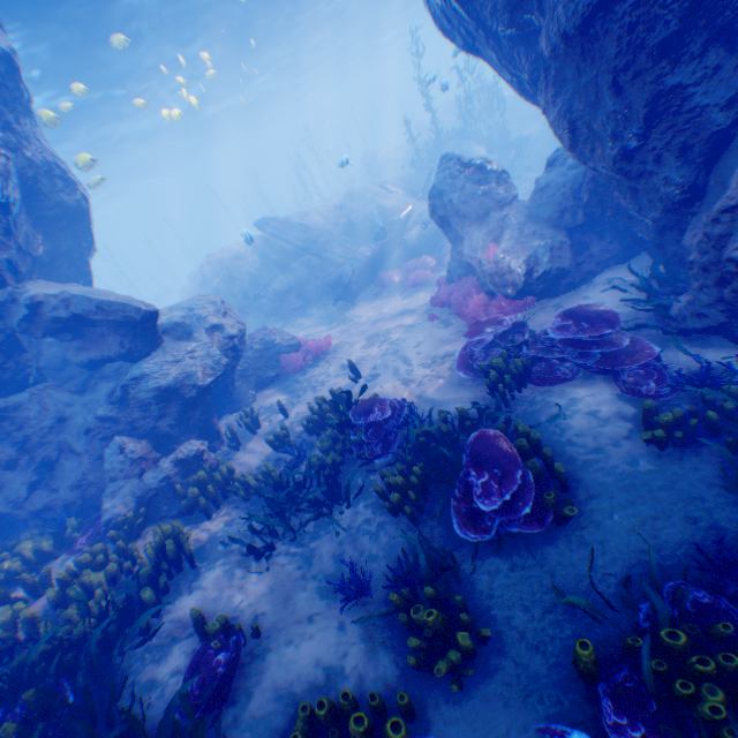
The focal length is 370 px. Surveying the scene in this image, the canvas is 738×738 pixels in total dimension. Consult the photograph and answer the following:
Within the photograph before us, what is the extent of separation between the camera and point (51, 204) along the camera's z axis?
9805 mm

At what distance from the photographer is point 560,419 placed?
19.9 ft

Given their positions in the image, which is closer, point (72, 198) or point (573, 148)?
point (573, 148)

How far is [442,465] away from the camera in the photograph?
252 inches

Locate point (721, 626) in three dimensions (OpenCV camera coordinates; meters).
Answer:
(3.04, 2.23, 3.19)

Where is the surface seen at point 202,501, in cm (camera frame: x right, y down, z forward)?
(-326, 258, 722)

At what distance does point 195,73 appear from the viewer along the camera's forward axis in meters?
24.0

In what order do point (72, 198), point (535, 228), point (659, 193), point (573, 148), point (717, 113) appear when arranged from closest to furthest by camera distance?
point (717, 113), point (659, 193), point (573, 148), point (535, 228), point (72, 198)

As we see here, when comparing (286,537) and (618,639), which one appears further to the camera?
(286,537)

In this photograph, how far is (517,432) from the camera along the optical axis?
559cm

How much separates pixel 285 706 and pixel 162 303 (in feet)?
147

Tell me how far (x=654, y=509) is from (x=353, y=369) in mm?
6829

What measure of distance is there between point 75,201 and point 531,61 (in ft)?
38.8

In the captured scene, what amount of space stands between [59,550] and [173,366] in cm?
414

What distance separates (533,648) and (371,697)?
5.72ft

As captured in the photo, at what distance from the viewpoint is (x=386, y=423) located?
7.20 m

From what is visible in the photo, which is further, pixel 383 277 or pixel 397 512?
pixel 383 277

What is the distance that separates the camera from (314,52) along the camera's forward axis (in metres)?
33.1

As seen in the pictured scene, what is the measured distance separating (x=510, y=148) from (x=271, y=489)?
27352 millimetres

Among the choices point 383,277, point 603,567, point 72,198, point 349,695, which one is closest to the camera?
point 349,695

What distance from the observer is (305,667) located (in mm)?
4445

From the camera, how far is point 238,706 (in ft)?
13.6

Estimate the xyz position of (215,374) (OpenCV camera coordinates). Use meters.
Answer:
(-3.75, 0.13, 8.98)
